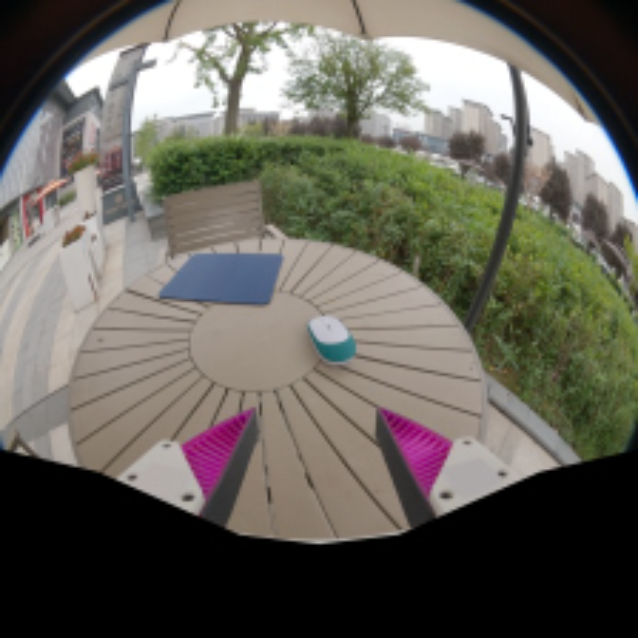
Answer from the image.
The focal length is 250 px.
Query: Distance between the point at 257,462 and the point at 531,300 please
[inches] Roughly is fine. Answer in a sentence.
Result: The real-world distance between the point at 257,462 and the point at 531,300 is approximately 61in.
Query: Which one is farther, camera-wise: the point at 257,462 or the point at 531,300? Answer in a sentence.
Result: Between the point at 531,300 and the point at 257,462, the one that lies farther from the camera is the point at 531,300.
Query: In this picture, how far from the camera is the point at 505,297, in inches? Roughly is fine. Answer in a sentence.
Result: The image puts the point at 505,297 at a depth of 47in.
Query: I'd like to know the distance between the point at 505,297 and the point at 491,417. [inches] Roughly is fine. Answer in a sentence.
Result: The estimated distance from the point at 491,417 to the point at 505,297 is 28in.
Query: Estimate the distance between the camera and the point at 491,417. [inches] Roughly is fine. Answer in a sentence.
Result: The distance between the lens and the point at 491,417 is 43in.
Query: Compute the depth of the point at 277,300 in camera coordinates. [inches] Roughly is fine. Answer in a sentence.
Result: The distance from the camera to the point at 277,300 is 19in.
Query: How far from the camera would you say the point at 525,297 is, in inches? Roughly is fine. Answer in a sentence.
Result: From the lens, the point at 525,297 is about 43in away.
